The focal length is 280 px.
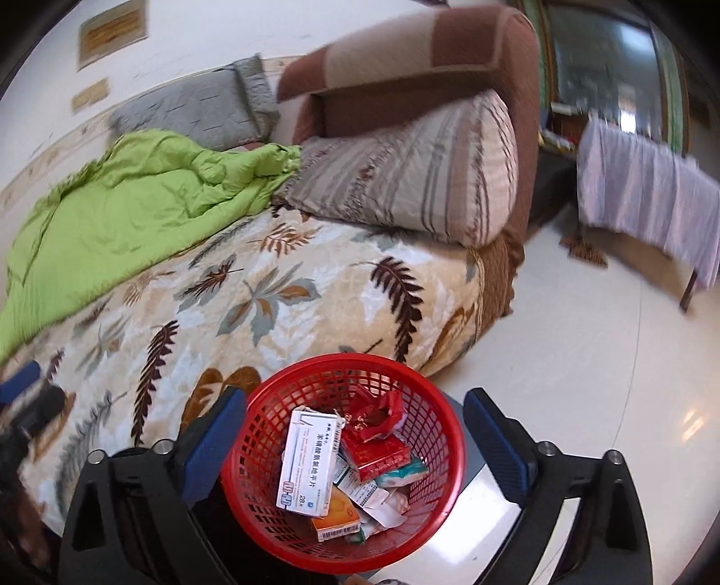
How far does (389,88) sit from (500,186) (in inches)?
18.03

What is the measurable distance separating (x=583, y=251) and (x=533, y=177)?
3.334 feet

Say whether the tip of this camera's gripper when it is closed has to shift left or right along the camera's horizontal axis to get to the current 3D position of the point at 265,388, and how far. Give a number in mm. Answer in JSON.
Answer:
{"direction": "left", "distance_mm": 91}

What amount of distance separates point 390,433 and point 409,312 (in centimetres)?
16.6

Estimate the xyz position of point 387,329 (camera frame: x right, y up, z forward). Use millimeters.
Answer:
(40, -25, 347)

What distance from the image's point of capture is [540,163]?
121.3 centimetres

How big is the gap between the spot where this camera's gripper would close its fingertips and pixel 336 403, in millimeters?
195

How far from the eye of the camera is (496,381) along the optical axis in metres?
0.711

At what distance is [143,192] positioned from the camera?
0.605 meters

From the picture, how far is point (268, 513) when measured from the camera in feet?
0.655

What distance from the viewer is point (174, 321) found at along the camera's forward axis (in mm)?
379

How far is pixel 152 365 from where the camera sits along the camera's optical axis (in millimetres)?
302

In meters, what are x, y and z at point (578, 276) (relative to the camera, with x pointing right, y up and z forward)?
(1.090, 0.165, 1.016)

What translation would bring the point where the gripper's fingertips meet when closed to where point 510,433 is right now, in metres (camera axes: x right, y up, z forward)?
(0.050, -0.004, -0.055)

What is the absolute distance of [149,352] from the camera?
32.3 centimetres

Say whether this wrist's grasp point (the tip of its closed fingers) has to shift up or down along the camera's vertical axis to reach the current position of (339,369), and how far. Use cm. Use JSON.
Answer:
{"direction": "down", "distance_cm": 2.6}

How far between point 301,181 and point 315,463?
662mm

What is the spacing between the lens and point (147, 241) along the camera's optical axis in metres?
0.583

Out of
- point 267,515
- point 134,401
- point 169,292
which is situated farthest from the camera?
point 169,292

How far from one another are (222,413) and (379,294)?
0.301 metres

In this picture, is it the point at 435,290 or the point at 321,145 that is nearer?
the point at 435,290

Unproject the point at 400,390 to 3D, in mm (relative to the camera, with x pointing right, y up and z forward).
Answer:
(46, -83, 272)

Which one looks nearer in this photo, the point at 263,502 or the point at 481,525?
the point at 263,502

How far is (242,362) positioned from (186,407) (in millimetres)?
89

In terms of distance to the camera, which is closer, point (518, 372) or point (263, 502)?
point (263, 502)

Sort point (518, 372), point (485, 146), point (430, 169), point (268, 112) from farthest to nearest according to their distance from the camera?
point (268, 112) > point (518, 372) > point (430, 169) > point (485, 146)

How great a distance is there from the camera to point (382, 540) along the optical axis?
0.652ft
